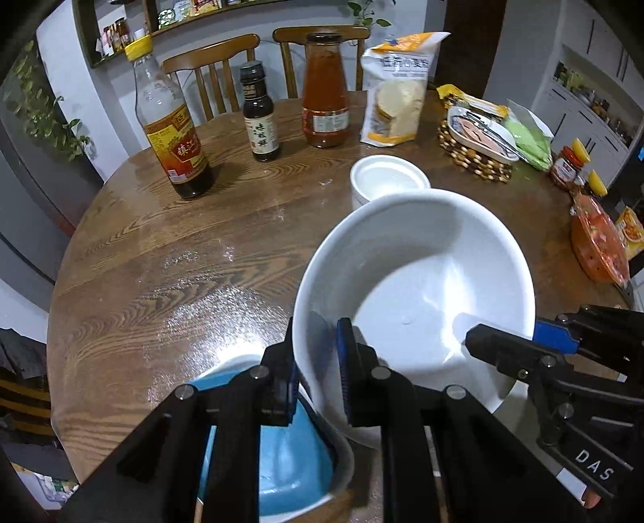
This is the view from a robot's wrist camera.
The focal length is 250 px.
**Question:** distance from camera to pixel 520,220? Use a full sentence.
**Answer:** The z-distance from the camera to pixel 520,220 is 28.9 cm.

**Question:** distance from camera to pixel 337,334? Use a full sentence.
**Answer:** The z-distance from the camera to pixel 337,334 is 11.2 cm.

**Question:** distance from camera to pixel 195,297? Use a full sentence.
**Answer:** The z-distance from the camera to pixel 195,297 is 23.7 cm.

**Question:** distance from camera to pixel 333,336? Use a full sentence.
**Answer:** The z-distance from the camera to pixel 333,336 is 11.8 cm.

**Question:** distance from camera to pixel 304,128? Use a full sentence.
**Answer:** The z-distance from the camera to pixel 304,128 is 33.5 cm.

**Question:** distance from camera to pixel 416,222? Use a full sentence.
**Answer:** The z-distance from the camera to pixel 416,222 is 11.3 cm.

